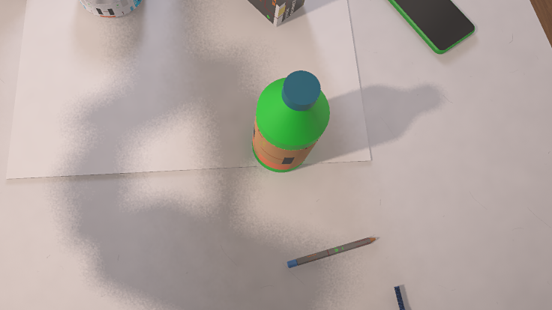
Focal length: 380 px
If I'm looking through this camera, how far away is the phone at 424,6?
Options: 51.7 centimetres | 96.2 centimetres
51.7 centimetres
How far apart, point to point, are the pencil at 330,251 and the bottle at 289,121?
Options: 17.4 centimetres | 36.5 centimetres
17.4 centimetres
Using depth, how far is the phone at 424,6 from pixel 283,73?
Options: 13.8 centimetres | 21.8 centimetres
21.8 centimetres
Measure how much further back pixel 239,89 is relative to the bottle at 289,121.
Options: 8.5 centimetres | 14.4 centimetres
14.4 centimetres
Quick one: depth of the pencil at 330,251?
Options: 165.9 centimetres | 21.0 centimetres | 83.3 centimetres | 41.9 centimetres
41.9 centimetres
